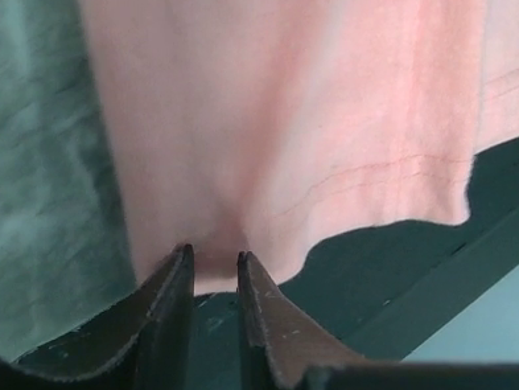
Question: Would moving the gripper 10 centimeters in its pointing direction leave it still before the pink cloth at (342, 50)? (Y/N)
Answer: N

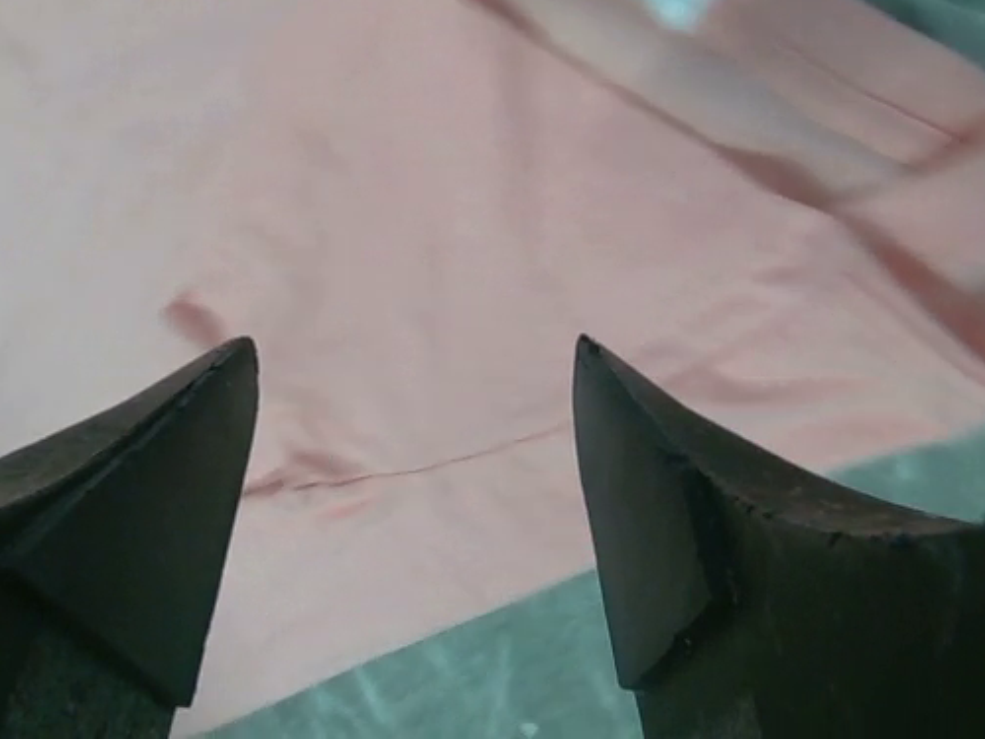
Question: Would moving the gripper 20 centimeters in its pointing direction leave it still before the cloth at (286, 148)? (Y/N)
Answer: N

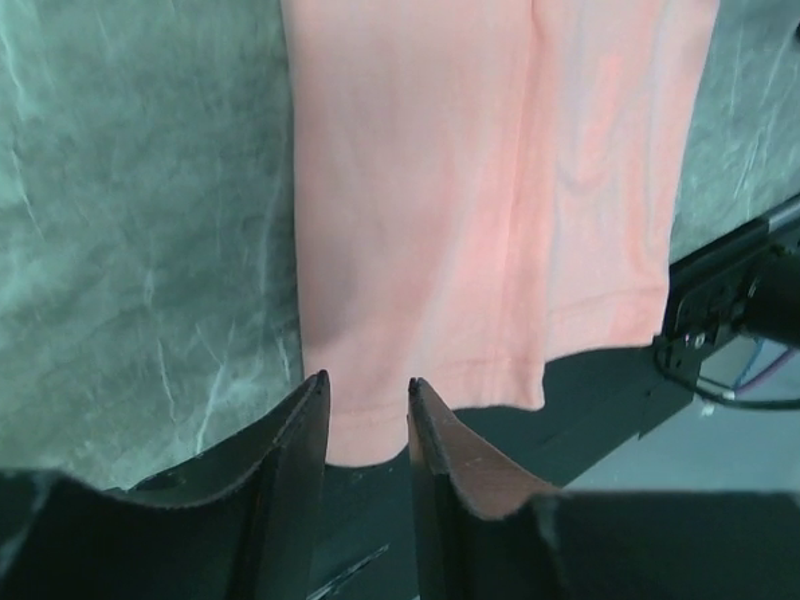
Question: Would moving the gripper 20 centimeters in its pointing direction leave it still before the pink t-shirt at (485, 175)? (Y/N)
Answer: N

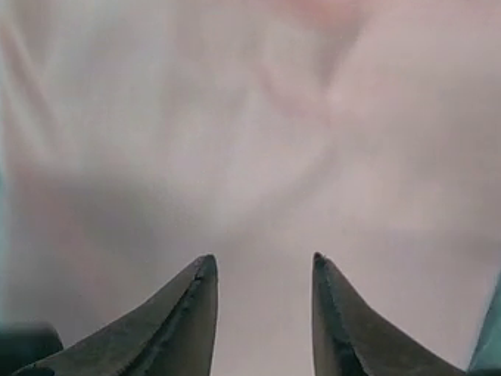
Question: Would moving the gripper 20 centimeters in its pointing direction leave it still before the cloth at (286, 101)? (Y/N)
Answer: N

